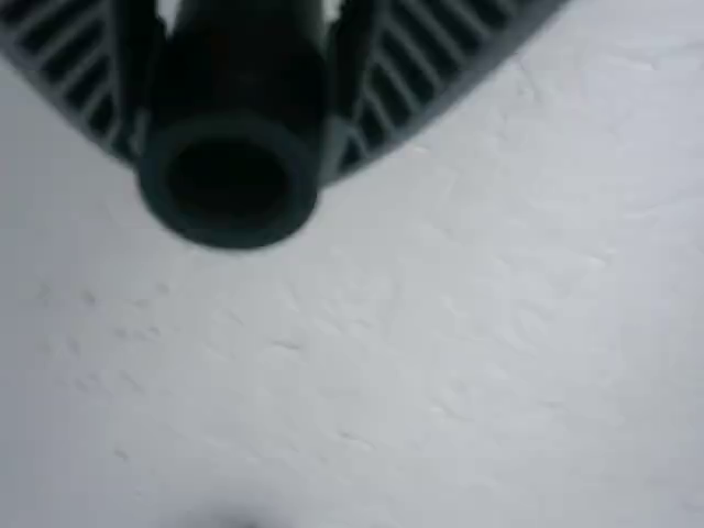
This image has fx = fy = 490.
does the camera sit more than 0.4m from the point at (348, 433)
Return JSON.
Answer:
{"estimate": false}
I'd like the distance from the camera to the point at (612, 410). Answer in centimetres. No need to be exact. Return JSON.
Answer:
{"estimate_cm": 21}
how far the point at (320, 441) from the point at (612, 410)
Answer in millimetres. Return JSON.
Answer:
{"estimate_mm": 124}
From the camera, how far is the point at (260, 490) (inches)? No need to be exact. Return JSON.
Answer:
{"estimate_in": 8}
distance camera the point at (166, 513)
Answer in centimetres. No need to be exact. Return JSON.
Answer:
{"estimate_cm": 21}
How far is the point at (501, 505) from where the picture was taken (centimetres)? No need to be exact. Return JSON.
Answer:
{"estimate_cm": 20}
